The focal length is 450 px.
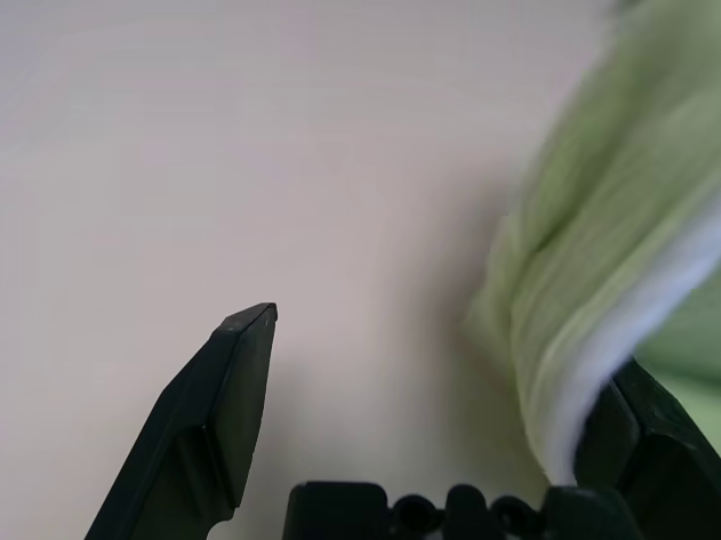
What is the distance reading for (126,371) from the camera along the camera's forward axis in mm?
205

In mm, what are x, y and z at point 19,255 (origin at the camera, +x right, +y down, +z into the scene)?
(-184, -8, 243)

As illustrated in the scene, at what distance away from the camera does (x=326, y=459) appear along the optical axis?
0.187 m

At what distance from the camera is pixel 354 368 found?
220 millimetres

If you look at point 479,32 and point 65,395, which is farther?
point 479,32

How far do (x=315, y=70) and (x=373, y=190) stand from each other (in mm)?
182

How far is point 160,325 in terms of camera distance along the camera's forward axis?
22.3 centimetres

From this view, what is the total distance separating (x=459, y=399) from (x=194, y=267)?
157mm

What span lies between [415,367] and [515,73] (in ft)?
1.269

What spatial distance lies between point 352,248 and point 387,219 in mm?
37

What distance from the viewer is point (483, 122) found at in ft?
1.309

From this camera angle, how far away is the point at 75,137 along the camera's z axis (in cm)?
31.7

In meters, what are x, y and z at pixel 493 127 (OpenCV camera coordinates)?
(0.116, -0.125, 0.395)

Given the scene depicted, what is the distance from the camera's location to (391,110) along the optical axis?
39.4cm

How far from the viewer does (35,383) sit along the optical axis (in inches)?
7.75

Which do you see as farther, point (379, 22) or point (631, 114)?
point (379, 22)

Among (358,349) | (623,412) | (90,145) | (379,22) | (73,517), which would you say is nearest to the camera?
(623,412)

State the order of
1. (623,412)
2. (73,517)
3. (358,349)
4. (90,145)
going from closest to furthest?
(623,412)
(73,517)
(358,349)
(90,145)

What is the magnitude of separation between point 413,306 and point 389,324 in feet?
0.062

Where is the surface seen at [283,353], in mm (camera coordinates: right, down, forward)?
(-37, 41, 221)

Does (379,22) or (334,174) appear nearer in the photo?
(334,174)

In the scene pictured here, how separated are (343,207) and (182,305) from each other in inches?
4.74

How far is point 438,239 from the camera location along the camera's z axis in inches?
11.39
